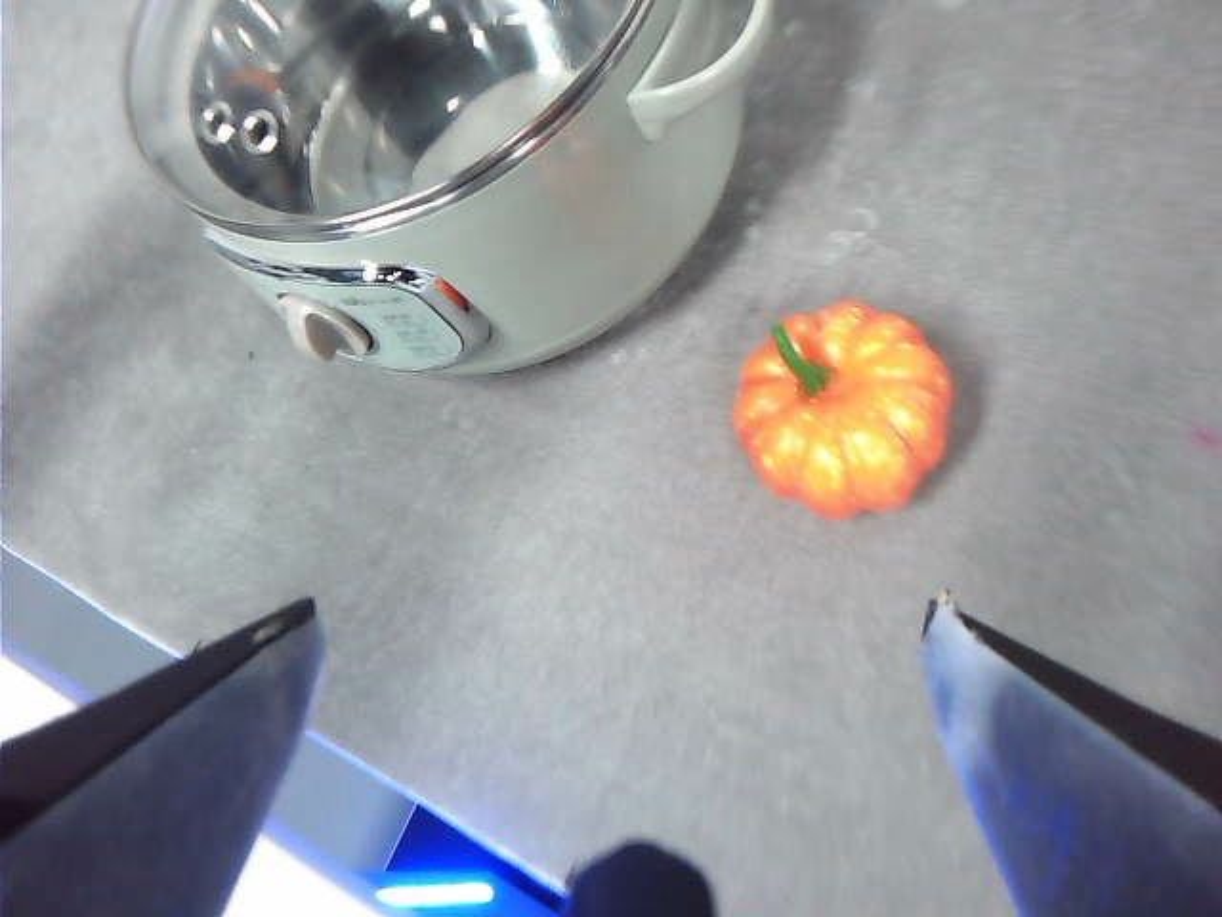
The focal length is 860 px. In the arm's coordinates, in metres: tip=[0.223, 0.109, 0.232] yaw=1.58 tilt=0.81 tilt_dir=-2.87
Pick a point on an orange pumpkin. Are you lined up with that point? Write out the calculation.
Orange pumpkin: pixel (842, 409)
Where the gripper would land, going straight down: (773, 746)
Error right in the picture ≈ 0.038 m
Error up in the picture ≈ 0.112 m
Picture right, in the arm's axes = (cos(yaw), sin(yaw)) = (cos(1.58), sin(1.58)) = (-0.009, 1.000)
Picture up, in the arm's axes = (-sin(yaw), cos(yaw)) = (-1.000, -0.009)
Move = error right × picture right + error up × picture up = 0.038 × (-0.009, 1.000) + 0.112 × (-1.000, -0.009) = (-0.112, 0.037) m
Target = tip + move = (0.223, 0.109) + (-0.112, 0.037) = (0.111, 0.146) m
Distance to move = √((-0.112)² + 0.037²) = 0.118 m
Lined up (within 0.02 m)? 0.118 ≥ 0.02, so no
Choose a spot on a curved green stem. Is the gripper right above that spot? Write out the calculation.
Curved green stem: pixel (812, 377)
Where the gripper would land, going straight down: (773, 746)
Error right in the picture ≈ 0.028 m
Error up in the picture ≈ 0.123 m
Picture right, in the arm's axes = (cos(yaw), sin(yaw)) = (cos(1.58), sin(1.58)) = (-0.009, 1.000)
Picture up, in the arm's axes = (-sin(yaw), cos(yaw)) = (-1.000, -0.009)
Move = error right × picture right + error up × picture up = 0.028 × (-0.009, 1.000) + 0.123 × (-1.000, -0.009) = (-0.123, 0.027) m
Target = tip + move = (0.223, 0.109) + (-0.123, 0.027) = (0.100, 0.136) m
Distance to move = √((-0.123)² + 0.027²) = 0.126 m
Lined up (within 0.02 m)? 0.126 ≥ 0.02, so no
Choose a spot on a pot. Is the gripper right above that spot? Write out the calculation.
Pot: pixel (451, 186)
Where the gripper would land, going straight down: (773, 746)
Error right in the picture ≈ -0.082 m
Error up in the picture ≈ 0.168 m
Picture right, in the arm's axes = (cos(yaw), sin(yaw)) = (cos(1.58), sin(1.58)) = (-0.009, 1.000)
Picture up, in the arm's axes = (-sin(yaw), cos(yaw)) = (-1.000, -0.009)
Move = error right × picture right + error up × picture up = -0.082 × (-0.009, 1.000) + 0.168 × (-1.000, -0.009) = (-0.167, -0.084) m
Target = tip + move = (0.223, 0.109) + (-0.167, -0.084) = (0.056, 0.025) m
Distance to move = √((-0.167)² + (-0.084)²) = 0.187 m
Lined up (within 0.02 m)? 0.187 ≥ 0.02, so no
